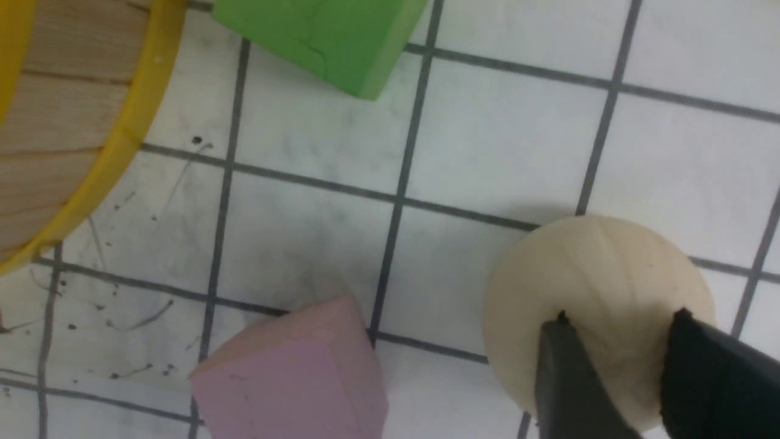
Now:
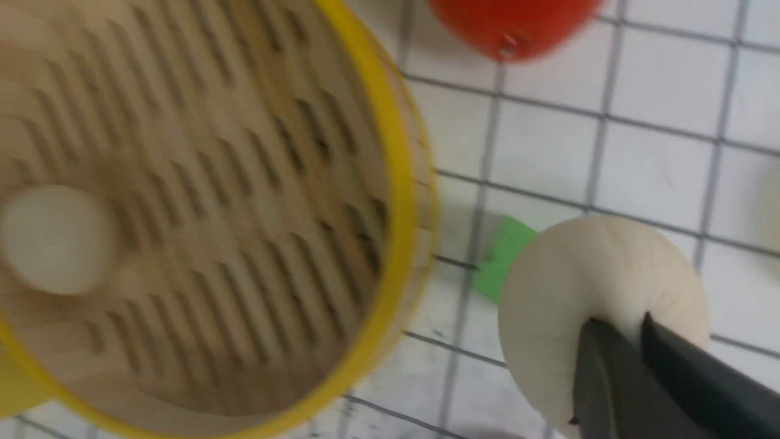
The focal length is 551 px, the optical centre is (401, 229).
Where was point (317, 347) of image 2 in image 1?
out of view
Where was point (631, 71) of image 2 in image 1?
out of view
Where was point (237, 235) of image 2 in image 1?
out of view
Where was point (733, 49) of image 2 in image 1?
out of view
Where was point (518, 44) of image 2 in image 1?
out of view
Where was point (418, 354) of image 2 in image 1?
[165, 180]
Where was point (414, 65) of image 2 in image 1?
out of view
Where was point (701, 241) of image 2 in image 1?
out of view
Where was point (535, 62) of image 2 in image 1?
out of view
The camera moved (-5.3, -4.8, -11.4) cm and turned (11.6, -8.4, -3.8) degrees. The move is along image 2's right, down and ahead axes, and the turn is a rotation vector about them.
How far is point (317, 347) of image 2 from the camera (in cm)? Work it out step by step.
Match in image 1: out of view, so can't triangulate
Depth ≈ 26.7 cm
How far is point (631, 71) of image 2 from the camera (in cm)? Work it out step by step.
Match in image 1: out of view, so can't triangulate
Depth ≈ 25.8 cm
